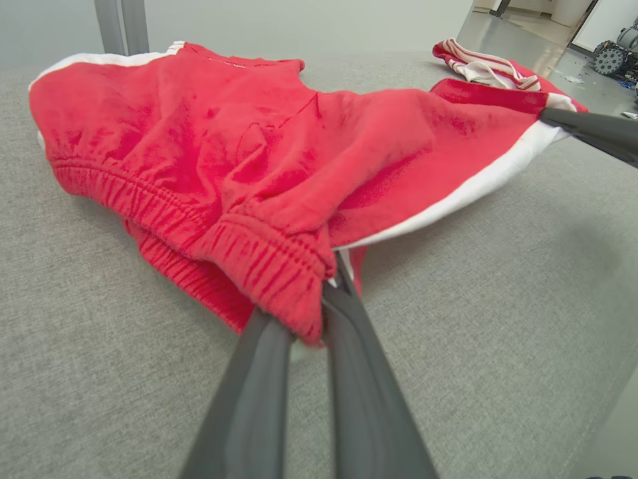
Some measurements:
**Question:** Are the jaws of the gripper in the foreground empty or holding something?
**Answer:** Holding fabric

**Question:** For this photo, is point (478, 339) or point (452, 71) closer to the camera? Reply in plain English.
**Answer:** Of point (478, 339) and point (452, 71), the shallower in depth is point (478, 339).

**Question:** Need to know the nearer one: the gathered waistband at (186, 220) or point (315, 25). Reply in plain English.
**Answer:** When the gathered waistband at (186, 220) and point (315, 25) are compared by distance to the camera, the closer is the gathered waistband at (186, 220).

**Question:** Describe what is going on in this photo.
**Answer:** A red garment with white side panels and a gathered elastic edge is being held by dark grippers above a grey surface. One gripper pinches the elastic edge in the foreground, and another holds the cloth at the right. More red and white fabric lies farther back, and a shiny floor with a wheeled machine shows at the top right.

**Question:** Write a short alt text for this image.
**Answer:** Grippers handling a red and white garment

